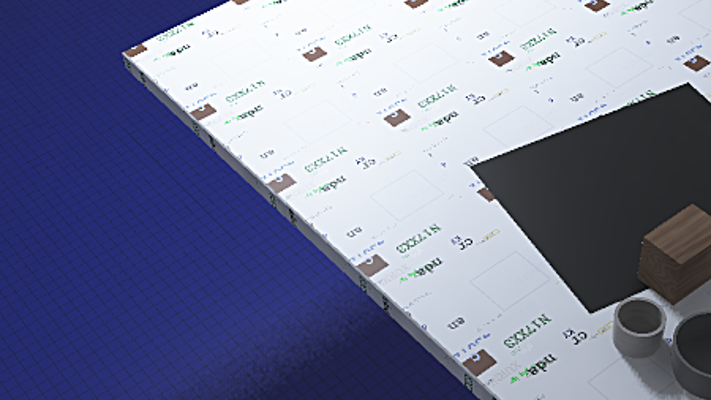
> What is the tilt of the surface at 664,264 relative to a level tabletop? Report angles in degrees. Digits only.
89
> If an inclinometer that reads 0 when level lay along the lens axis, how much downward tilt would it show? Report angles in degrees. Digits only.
44
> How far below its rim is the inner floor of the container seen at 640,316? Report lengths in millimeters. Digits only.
28
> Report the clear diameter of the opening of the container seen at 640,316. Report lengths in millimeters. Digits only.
42
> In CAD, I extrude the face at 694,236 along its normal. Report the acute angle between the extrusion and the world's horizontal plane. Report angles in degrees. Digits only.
90
